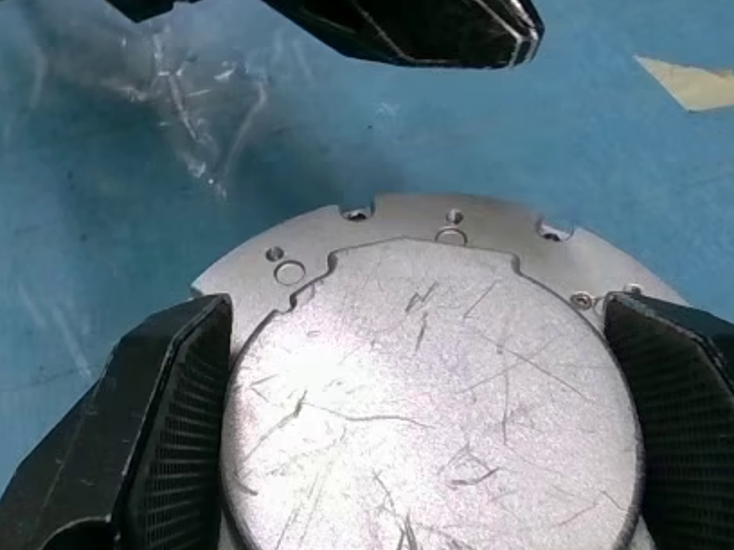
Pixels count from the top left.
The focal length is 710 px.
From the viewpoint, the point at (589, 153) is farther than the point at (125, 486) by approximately 13.1 cm.
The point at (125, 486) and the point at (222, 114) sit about 15.1 cm from each other.
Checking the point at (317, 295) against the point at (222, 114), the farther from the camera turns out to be the point at (222, 114).
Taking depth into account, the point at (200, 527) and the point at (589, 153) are 15.0 cm apart.
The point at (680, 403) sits 8.4 cm from the camera.
